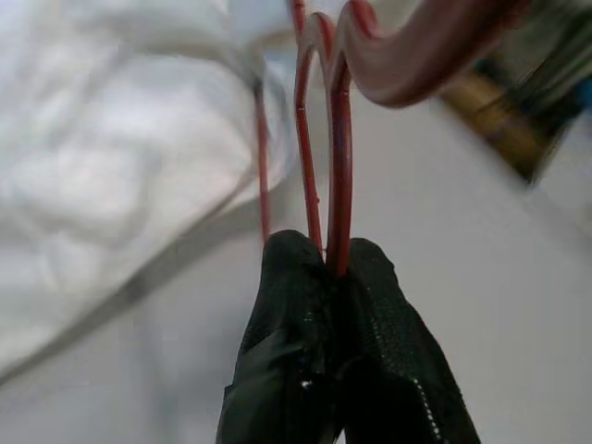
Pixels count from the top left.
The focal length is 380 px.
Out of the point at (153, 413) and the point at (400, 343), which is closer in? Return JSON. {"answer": "point at (400, 343)"}
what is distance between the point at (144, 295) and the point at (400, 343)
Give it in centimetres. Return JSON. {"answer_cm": 17.7}
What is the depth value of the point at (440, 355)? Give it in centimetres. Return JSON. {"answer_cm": 6.3}
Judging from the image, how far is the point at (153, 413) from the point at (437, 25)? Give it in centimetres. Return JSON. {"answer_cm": 19.4}
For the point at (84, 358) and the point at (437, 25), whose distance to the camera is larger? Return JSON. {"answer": "point at (84, 358)"}
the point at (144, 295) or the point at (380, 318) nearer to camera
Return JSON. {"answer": "point at (380, 318)"}
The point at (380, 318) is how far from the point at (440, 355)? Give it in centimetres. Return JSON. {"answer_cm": 1.1}
